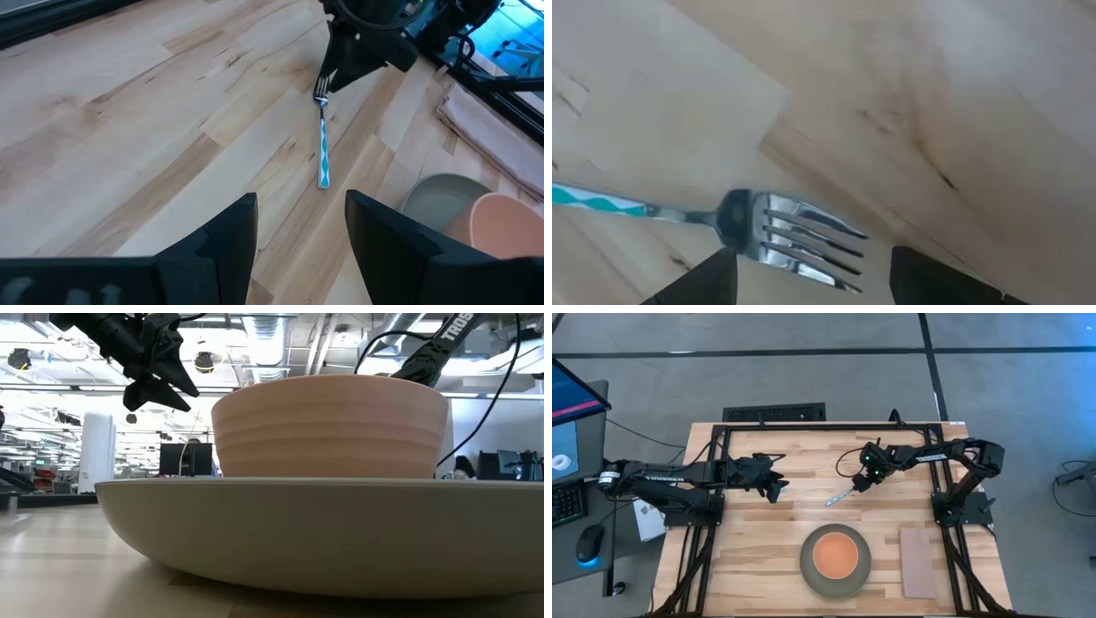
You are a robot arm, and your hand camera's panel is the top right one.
How much should the claw move across and up or down to aim at the fork seen at (682, 215)?
Answer: Left 4.5 cm, up 0.1 cm
Compute the depth of the fork seen at (682, 215) in camera coordinates.
Answer: 13.6 cm
